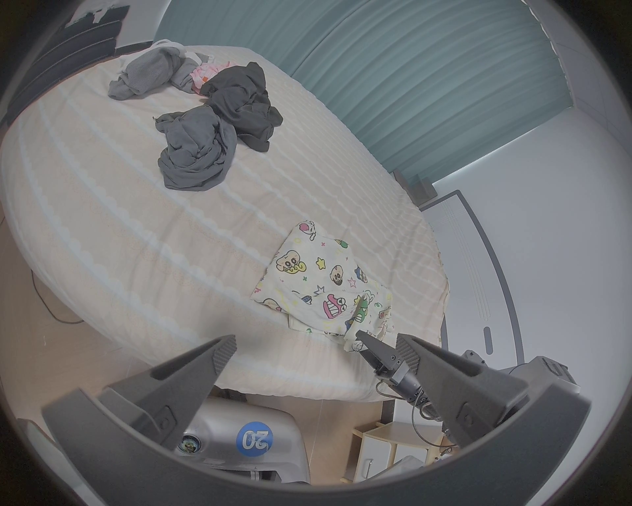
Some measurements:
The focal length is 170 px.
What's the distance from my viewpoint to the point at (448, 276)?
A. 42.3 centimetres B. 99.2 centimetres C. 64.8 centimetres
B
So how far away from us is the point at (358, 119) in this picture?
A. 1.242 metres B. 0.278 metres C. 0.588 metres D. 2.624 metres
A
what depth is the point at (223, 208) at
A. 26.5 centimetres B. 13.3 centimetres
A
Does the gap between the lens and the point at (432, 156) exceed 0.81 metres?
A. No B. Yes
B
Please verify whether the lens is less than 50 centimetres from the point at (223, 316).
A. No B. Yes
B
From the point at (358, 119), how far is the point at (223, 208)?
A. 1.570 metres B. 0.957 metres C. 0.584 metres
A
